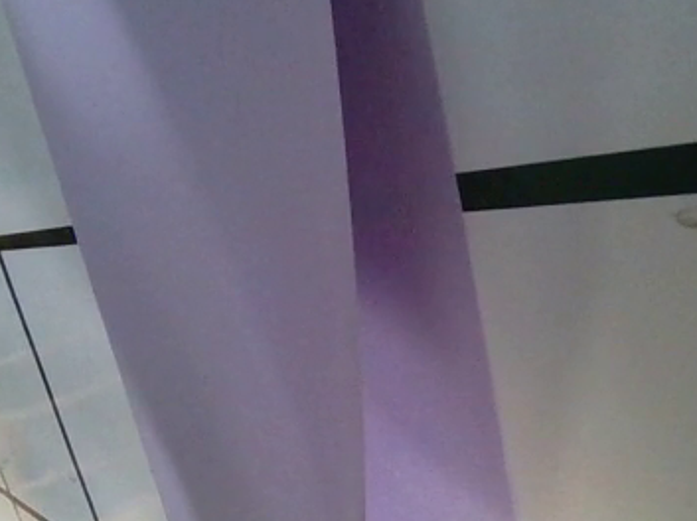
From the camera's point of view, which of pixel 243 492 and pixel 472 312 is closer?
pixel 472 312

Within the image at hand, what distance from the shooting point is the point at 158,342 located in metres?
0.143

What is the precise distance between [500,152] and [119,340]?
0.348 ft

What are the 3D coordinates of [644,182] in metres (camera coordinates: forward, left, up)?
(0.065, -0.024, 0.006)

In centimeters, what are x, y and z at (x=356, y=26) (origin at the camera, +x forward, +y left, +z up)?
(8.2, -0.1, 2.4)

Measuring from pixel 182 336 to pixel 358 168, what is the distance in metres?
0.060

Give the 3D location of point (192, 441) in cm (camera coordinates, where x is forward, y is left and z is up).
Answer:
(14.6, 3.0, -3.4)

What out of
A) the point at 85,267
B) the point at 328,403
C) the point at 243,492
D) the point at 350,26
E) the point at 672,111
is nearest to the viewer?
the point at 672,111

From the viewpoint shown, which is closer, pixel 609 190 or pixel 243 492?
pixel 609 190

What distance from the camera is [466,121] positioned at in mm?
77

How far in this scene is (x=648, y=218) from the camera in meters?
0.066

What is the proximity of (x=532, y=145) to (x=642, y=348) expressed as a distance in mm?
21

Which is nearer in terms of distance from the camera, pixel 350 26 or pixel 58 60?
pixel 350 26

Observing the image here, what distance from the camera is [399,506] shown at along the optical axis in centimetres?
10.2

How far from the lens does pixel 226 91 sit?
10.3cm

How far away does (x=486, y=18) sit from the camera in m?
0.072

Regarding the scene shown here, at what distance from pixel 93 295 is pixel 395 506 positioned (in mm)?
90

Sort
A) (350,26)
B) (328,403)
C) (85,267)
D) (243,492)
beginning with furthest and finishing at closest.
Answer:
(85,267), (243,492), (328,403), (350,26)

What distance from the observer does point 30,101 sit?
0.510 feet

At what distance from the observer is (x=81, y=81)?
13.3 cm

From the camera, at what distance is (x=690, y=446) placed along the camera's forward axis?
69 millimetres

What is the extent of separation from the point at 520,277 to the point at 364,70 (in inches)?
1.06

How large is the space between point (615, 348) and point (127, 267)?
97 mm
